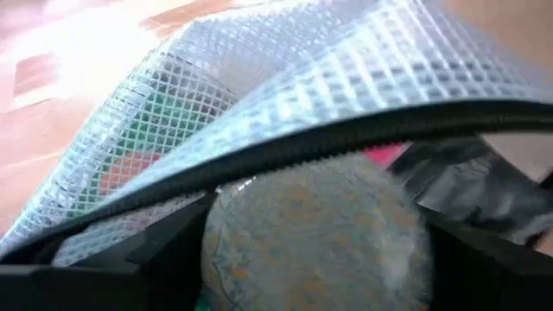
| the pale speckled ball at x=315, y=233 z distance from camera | 7 cm |
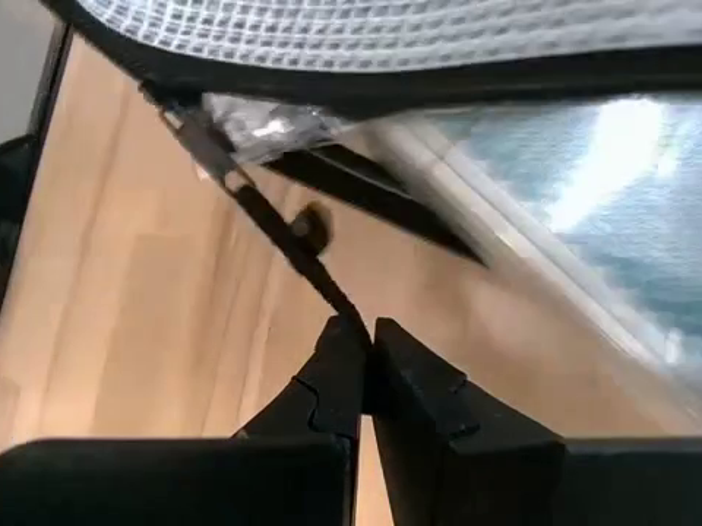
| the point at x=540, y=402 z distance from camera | 14 cm |
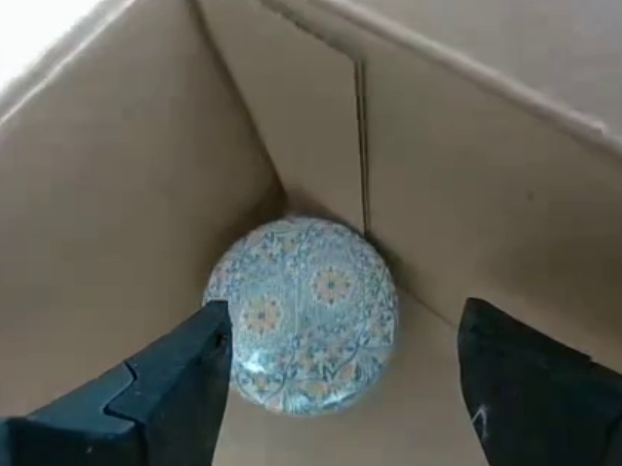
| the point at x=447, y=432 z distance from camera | 17 cm |
